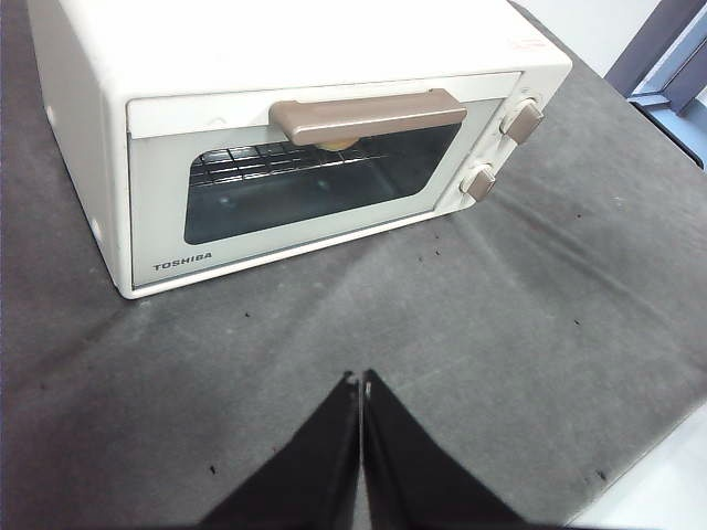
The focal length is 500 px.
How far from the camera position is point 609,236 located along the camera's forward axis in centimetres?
64.9

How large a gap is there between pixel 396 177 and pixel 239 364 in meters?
0.227

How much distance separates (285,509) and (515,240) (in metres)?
0.549

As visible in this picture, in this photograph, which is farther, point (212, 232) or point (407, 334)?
point (407, 334)

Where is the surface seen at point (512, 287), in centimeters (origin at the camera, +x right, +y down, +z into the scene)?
(15.9, 2.3, 53.2)

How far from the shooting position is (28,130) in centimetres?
45.0

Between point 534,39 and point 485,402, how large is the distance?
30.4 cm

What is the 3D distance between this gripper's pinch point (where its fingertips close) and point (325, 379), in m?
0.282

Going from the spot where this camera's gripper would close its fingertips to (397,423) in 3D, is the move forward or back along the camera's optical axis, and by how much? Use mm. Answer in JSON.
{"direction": "back", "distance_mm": 32}

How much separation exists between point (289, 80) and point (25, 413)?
26.3 centimetres

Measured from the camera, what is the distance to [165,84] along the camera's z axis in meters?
0.239

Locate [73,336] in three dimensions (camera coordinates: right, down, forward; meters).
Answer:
(-0.203, 0.050, 0.355)

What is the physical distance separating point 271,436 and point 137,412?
91 millimetres

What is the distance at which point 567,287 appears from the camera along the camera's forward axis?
0.561 metres

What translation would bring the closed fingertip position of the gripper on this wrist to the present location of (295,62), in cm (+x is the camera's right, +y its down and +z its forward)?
(-3.8, -14.3, 15.7)

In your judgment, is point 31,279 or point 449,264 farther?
point 449,264

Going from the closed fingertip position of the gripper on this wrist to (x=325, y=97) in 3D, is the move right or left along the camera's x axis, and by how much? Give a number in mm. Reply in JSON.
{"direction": "left", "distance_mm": 22}

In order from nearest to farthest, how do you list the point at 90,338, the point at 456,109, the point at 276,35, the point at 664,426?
the point at 276,35
the point at 456,109
the point at 90,338
the point at 664,426

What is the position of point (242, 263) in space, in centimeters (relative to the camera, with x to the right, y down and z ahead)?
(-9.6, -0.2, 40.2)

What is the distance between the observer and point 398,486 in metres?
0.073

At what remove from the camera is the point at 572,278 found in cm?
57.4

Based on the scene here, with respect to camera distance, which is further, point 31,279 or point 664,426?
point 664,426

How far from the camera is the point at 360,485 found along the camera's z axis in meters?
0.356

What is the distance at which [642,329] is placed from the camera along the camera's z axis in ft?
1.839

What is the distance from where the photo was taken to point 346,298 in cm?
45.2

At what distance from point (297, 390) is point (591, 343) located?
31.8 cm

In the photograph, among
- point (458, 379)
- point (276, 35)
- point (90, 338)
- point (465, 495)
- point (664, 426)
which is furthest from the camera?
point (664, 426)
